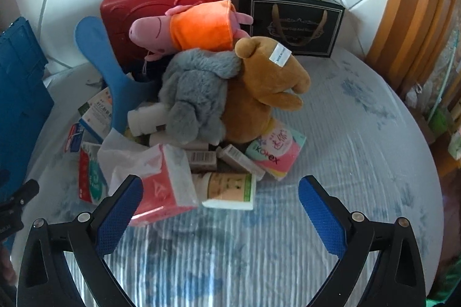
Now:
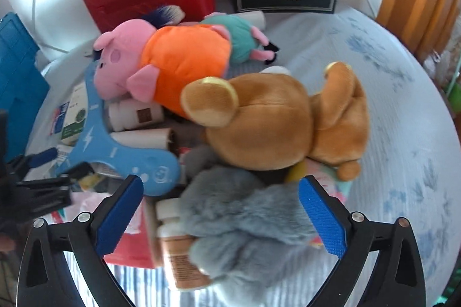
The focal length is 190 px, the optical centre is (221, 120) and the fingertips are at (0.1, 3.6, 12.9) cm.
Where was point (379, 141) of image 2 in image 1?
[364, 172]
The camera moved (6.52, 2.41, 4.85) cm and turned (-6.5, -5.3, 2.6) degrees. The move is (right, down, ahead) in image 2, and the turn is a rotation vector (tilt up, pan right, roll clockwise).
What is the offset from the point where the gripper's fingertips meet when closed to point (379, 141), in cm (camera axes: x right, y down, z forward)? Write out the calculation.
Match in image 1: (364, 172)
Lens distortion: too large to triangulate
Depth ≈ 21.3 cm
Right of the camera ≈ 24.0 cm
Down from the camera ≈ 3.1 cm
Offset = (right, down, depth) - fingertips = (24.0, 3.1, 21.3) - (0.1, 3.6, 12.9) = (23.9, -0.5, 8.4) cm
Between the fingers? no
